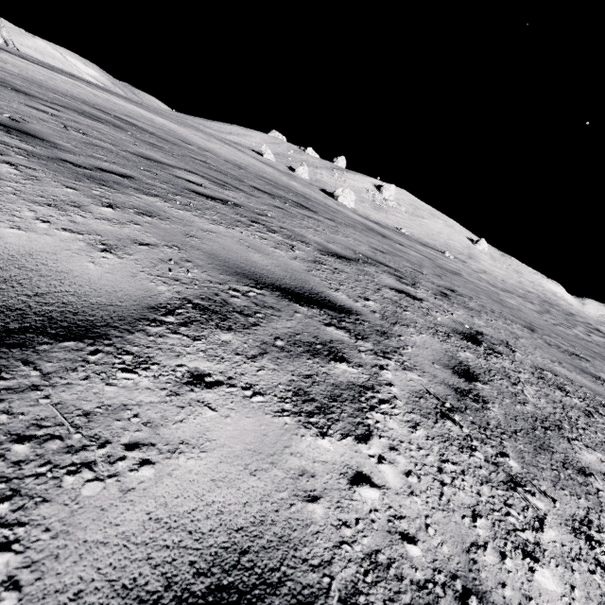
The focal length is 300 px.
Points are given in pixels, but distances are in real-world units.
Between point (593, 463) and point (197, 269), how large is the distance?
9.16 feet

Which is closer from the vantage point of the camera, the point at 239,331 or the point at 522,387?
the point at 239,331

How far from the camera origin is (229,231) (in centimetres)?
320

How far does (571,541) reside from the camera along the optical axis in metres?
1.21

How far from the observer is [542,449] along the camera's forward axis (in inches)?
69.8

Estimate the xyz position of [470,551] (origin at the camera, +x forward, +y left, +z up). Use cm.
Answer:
(100, -55, -82)

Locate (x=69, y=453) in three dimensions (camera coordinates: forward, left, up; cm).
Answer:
(80, 61, -40)

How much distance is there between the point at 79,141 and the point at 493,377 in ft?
20.3

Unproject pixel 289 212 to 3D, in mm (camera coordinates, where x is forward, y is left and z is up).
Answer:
(7273, 307, 2171)

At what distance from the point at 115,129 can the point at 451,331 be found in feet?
28.5

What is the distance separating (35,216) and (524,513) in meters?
2.85

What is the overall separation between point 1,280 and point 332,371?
1489mm

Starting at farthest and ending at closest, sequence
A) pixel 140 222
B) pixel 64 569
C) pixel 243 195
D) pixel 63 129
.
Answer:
pixel 243 195 → pixel 63 129 → pixel 140 222 → pixel 64 569

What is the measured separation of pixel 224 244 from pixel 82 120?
21.7ft

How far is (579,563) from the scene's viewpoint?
3.69 feet

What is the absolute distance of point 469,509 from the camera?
1.15 m

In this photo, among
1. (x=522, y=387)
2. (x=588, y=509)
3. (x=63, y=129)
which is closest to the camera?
(x=588, y=509)

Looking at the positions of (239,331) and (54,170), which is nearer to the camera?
(239,331)

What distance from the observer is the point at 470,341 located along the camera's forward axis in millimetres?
3379

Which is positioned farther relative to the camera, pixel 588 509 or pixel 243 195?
pixel 243 195

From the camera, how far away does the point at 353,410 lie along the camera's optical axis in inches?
54.1

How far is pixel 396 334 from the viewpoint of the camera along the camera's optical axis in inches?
99.3

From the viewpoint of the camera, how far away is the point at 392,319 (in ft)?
9.43
